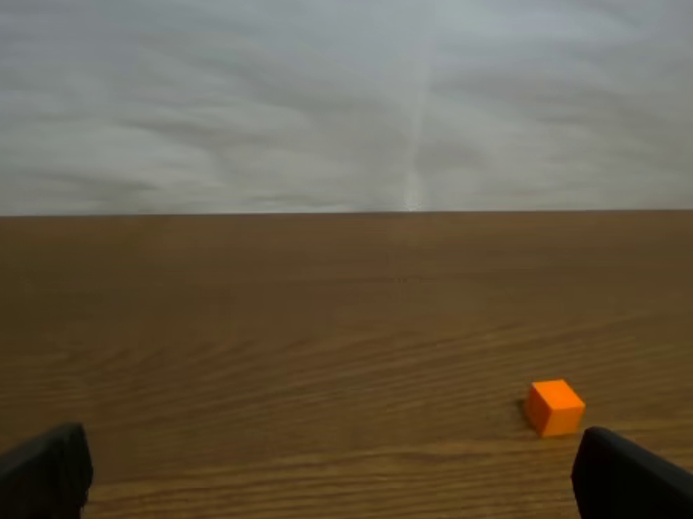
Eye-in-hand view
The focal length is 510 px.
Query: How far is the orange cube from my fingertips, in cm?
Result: About 29.0 centimetres straight-line.
